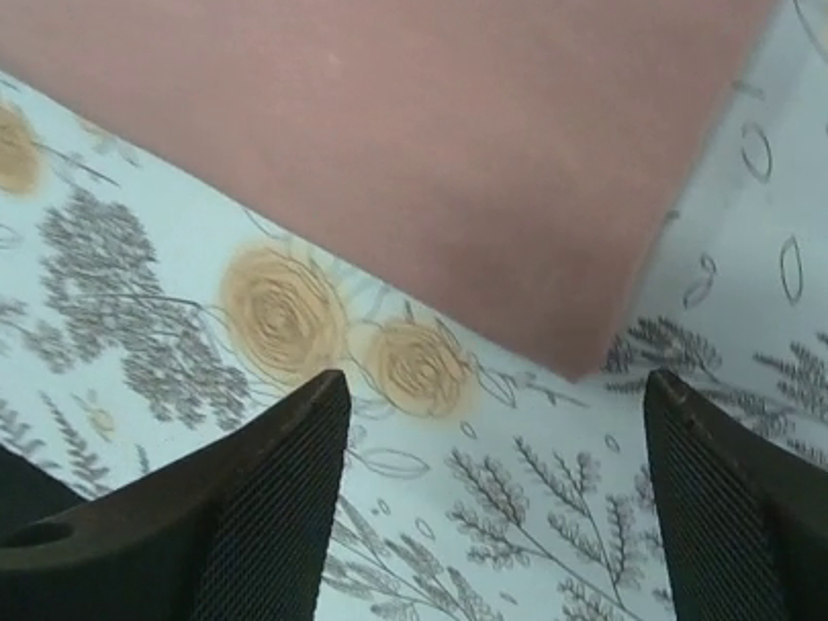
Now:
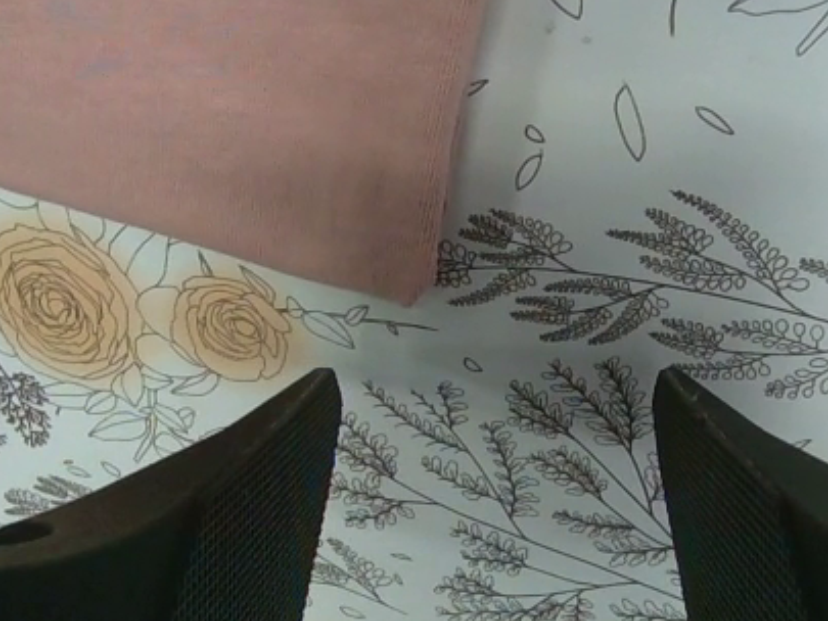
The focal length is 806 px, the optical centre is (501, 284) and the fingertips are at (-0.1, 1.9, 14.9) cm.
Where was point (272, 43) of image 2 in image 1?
[516, 154]
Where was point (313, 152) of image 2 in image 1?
[528, 242]
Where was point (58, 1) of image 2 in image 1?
[363, 96]
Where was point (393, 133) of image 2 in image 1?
[596, 239]
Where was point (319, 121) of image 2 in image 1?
[539, 219]
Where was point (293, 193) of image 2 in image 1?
[501, 270]
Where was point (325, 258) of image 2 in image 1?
[511, 327]
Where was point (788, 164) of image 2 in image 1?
out of view
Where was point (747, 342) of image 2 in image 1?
out of view
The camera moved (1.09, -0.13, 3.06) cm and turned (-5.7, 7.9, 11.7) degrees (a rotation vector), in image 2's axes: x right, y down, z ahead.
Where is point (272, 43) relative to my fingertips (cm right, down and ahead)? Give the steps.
Match in image 1: (516, 154)
Lens distortion: small
Corrected for the turn = (516, 154) rotated by (5.7, -7.9, -11.7) degrees = (368, 80)
Disparity in x = 368 - 272 = 96 px
Pixels from centre = 368 - 501 = -133 px
Depth = (focal length * move right - pixels from centre * move ahead) / disparity = (806 * 1.09 - (-133) * 3.06) / 96 = (878.54 - (-406.98)) / 96 = 1285.52 / 96 = 13.4 cm
Right of the camera = (x - centre x) * depth / focal length = (272 - 501) * 13.4 / 806 = -3.8 cm
Down from the camera = (y - centre y) * depth / focal length = (43 - 284) * 13.4 / 806 = -4.0 cm
From the fingertips = (right, down, depth) - fingertips = (-3.8, -4.0, 13.4) - (-0.1, 1.9, 14.9) = (-3.7, -5.9, -1.5) cm
Between the fingers? no
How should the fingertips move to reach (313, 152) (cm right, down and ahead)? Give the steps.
Match in image 1: (528, 242)
Lens distortion: small
Corrected for the turn = (528, 242) rotated by (5.7, -7.9, -11.7) degrees = (399, 168)
Disparity in x = 399 - 313 = 86 px
Pixels from centre = 399 - 501 = -102 px
Depth = (focal length * move right - pixels from centre * move ahead) / disparity = (806 * 1.09 - (-102) * 3.06) / 86 = (878.54 - (-312.12)) / 86 = 1190.66 / 86 = 13.8 cm
Right of the camera = (x - centre x) * depth / focal length = (313 - 501) * 13.8 / 806 = -3.2 cm
Down from the camera = (y - centre y) * depth / focal length = (152 - 284) * 13.8 / 806 = -2.3 cm
From the fingertips = (right, down, depth) - fingertips = (-3.2, -2.3, 13.8) - (-0.1, 1.9, 14.9) = (-3.1, -4.2, -1.1) cm
Between the fingers? no
